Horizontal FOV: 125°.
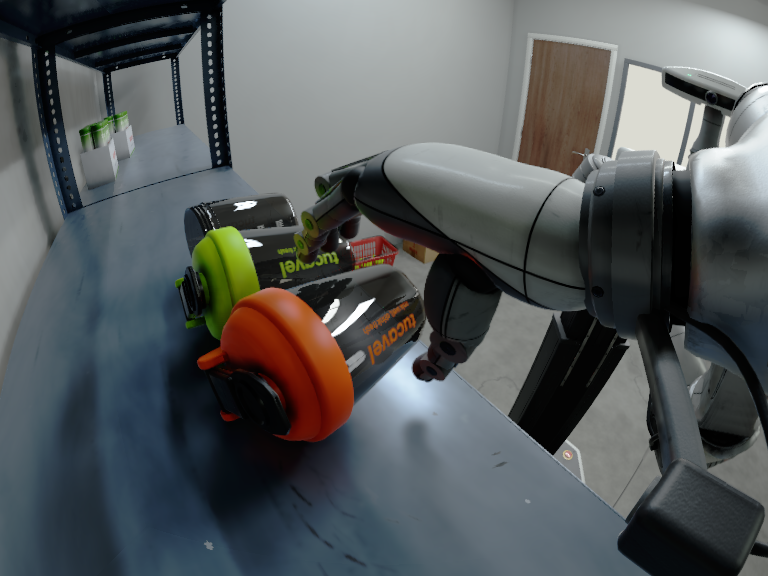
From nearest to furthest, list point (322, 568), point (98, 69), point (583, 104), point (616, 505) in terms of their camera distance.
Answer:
point (322, 568) → point (98, 69) → point (616, 505) → point (583, 104)

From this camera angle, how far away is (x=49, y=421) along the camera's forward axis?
0.180m

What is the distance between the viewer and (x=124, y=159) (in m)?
0.914

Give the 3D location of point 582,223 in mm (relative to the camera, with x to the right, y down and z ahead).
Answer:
(60, -20, 94)

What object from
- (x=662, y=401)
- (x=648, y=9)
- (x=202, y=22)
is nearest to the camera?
(x=662, y=401)

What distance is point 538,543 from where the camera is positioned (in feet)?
0.494

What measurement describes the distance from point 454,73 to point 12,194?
3003 mm

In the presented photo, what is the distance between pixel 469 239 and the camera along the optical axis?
4.52 inches

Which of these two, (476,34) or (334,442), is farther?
(476,34)

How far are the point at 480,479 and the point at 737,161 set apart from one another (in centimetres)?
20.6

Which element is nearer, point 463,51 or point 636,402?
point 636,402

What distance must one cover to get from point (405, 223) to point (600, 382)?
42.60 inches

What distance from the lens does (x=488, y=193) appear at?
113 millimetres

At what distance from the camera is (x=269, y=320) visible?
6.58 inches

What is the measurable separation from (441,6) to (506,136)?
149.3 cm

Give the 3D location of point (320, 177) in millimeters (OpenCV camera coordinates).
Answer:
(-37, -65, 199)

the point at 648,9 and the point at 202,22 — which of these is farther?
the point at 648,9

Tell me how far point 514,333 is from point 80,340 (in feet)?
7.539

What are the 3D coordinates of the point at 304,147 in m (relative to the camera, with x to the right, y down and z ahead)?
(-0.531, -0.938, 2.185)

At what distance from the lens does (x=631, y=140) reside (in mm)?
2162

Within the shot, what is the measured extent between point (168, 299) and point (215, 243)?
0.147 metres

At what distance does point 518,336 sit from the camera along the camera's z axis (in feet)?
7.202

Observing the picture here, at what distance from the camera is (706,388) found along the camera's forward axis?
0.592ft
